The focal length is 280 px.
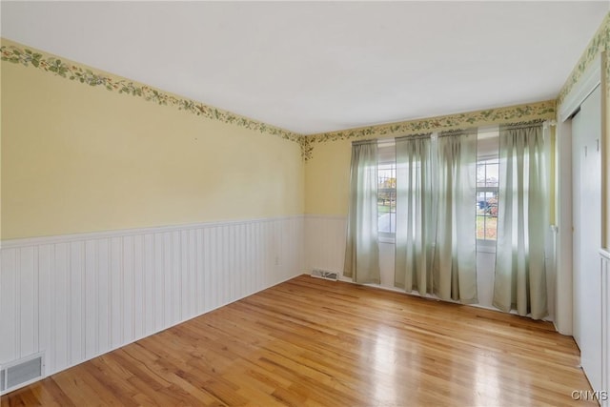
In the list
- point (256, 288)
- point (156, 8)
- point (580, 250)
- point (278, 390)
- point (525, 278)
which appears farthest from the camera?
point (256, 288)

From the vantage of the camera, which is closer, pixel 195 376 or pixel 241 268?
pixel 195 376

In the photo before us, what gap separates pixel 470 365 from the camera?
2.14 meters

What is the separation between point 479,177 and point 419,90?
55.9 inches

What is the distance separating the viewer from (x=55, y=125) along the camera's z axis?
80.1 inches

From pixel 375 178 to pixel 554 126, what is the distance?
6.49 feet

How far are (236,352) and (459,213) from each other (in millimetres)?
2859

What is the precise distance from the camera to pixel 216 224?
10.7 feet

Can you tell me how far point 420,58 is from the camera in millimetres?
2021

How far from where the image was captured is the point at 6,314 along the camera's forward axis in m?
1.84

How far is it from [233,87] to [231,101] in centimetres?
42

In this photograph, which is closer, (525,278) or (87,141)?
(87,141)

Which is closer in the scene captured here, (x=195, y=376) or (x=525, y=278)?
(x=195, y=376)

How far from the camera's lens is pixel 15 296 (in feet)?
6.15

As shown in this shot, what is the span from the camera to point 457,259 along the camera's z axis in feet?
11.0

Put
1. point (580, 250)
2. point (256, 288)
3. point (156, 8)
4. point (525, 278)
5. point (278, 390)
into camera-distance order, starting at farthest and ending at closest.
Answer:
1. point (256, 288)
2. point (525, 278)
3. point (580, 250)
4. point (278, 390)
5. point (156, 8)

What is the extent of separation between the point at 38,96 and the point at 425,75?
2.94 metres

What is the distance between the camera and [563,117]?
2.50 metres

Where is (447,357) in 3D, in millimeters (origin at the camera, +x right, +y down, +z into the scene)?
(1158, 1255, 2244)

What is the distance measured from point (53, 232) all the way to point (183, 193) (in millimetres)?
1079

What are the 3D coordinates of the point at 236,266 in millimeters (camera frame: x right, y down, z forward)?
(-871, 804, 3529)

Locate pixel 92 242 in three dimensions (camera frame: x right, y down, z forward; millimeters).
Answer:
(-1714, 316, 2232)

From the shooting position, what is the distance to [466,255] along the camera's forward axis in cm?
329
